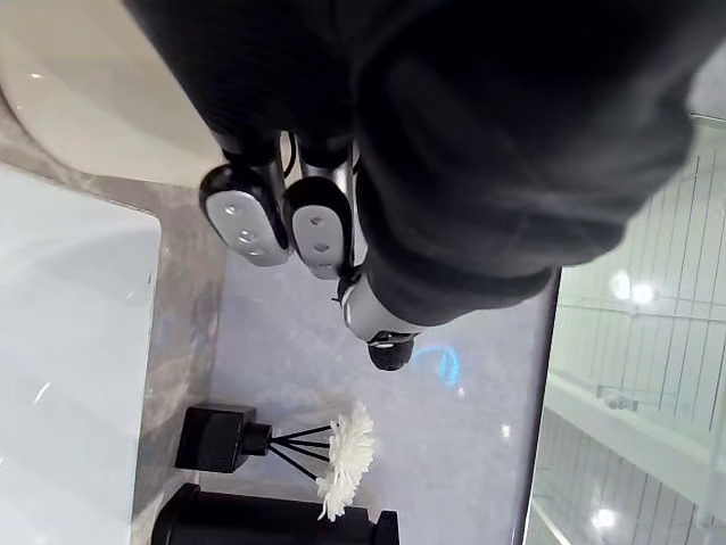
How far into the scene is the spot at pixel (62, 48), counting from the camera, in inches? 4in.
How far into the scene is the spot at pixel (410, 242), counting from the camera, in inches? 3in.
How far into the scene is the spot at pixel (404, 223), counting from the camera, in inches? 3in.
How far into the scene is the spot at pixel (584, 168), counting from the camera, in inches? 2in.
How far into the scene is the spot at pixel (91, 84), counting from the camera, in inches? 4in.
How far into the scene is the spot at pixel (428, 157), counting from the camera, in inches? 2in.
